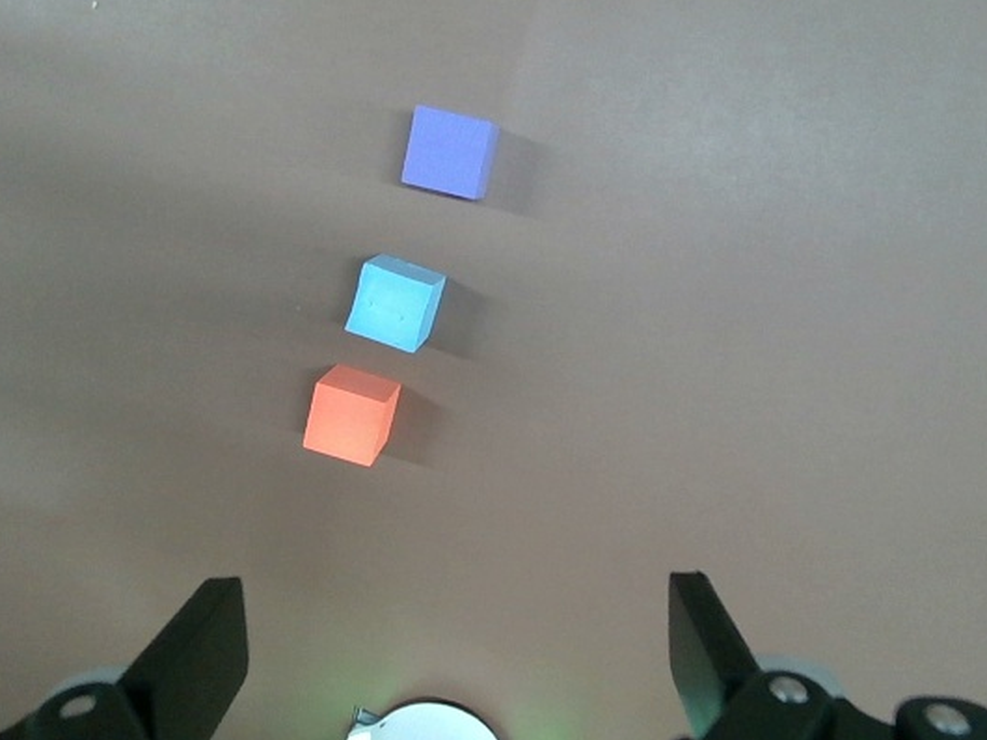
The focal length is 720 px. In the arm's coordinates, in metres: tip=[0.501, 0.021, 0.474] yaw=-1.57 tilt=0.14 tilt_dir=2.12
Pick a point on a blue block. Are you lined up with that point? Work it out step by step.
Blue block: at (453, 146)
Spot straight below the gripper: (554, 290)
Gap right in the picture ≈ -0.075 m
Gap up in the picture ≈ 0.121 m
Picture right, in the arm's axes = (cos(yaw), sin(yaw)) = (cos(-1.57), sin(-1.57)) = (0.001, -1.000)
Picture up, in the arm's axes = (-sin(yaw), cos(yaw)) = (1.000, 0.001)
Move = gap right * picture right + gap up * picture up = -0.075 * (0.001, -1.000) + 0.121 * (1.000, 0.001) = (0.121, 0.075) m
Goal = tip + move = (0.501, 0.021) + (0.121, 0.075) = (0.622, 0.096) m
Distance to move = sqrt(0.121^2 + 0.075^2) = 0.142 m
Lined up (within 0.02 m)? 0.142 >= 0.02, so no
